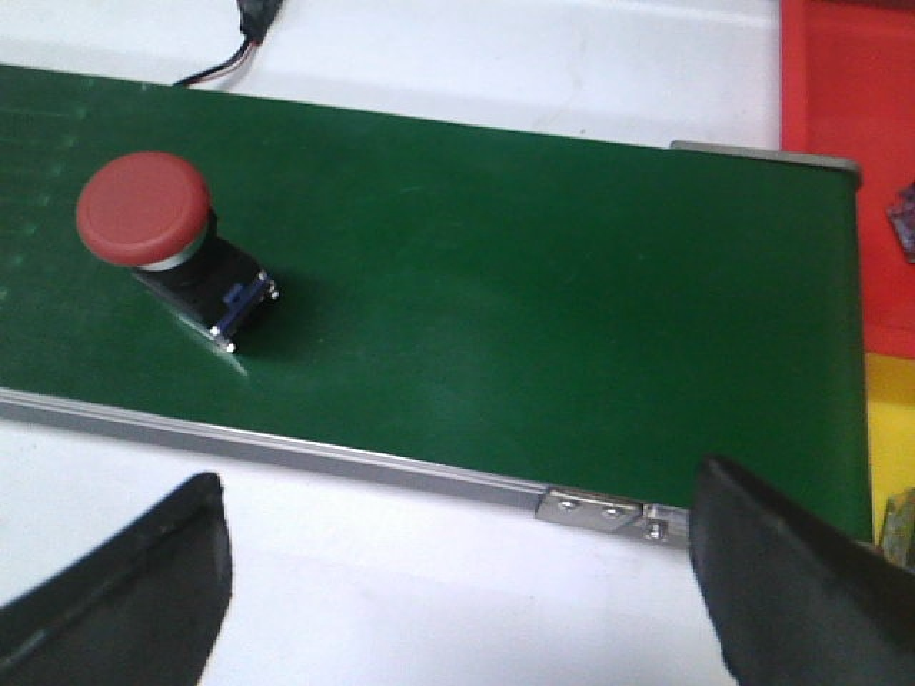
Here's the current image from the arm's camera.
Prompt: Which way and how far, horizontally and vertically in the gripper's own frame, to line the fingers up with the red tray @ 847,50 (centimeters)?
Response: right by 21.6 and up by 7.7

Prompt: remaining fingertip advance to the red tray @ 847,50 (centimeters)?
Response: 31.7

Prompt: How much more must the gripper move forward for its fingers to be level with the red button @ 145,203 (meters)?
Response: 0.105

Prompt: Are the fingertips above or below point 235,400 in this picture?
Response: below

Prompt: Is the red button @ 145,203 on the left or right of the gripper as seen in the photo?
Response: left

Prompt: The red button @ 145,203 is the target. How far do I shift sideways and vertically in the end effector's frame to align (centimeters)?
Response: left by 9.0 and up by 3.3

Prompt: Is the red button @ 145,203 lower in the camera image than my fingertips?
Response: no

